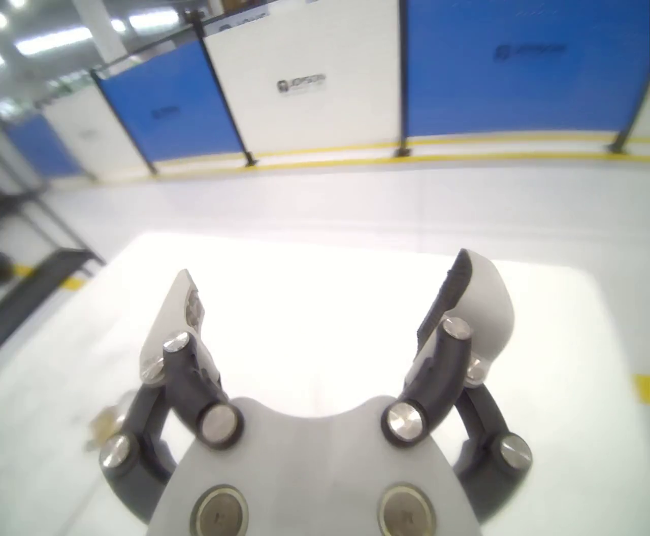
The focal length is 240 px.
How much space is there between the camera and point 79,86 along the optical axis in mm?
2398

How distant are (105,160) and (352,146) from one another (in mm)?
3344

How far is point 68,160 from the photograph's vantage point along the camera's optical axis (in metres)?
3.314

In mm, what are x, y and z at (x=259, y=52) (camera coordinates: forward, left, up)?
(1734, 455, 1503)

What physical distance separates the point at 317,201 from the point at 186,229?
3.623ft

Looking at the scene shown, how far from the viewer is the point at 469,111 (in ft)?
5.343

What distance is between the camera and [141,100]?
2316 mm

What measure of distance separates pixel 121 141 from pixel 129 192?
0.630 metres

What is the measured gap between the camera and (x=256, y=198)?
6.564 ft

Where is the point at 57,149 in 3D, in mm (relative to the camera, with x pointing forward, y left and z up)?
(3201, 3775, 1519)

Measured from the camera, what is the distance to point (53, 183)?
367.1cm

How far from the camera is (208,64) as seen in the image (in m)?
1.895

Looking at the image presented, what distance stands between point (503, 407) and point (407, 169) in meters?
1.741

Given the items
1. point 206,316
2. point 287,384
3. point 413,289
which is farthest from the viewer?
point 206,316

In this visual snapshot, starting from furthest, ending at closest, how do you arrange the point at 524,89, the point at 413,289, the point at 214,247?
the point at 524,89
the point at 214,247
the point at 413,289

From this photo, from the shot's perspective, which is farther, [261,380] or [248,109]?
[248,109]

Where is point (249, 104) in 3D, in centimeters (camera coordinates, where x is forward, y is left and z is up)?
(205.8, 61.7, 130.3)

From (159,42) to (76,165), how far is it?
8.931 ft

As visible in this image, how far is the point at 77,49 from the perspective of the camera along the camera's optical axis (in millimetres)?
2996

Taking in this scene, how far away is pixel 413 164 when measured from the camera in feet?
5.795

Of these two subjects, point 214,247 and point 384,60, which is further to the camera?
point 384,60

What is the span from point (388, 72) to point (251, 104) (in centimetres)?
114.4

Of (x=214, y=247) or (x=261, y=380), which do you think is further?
(x=214, y=247)
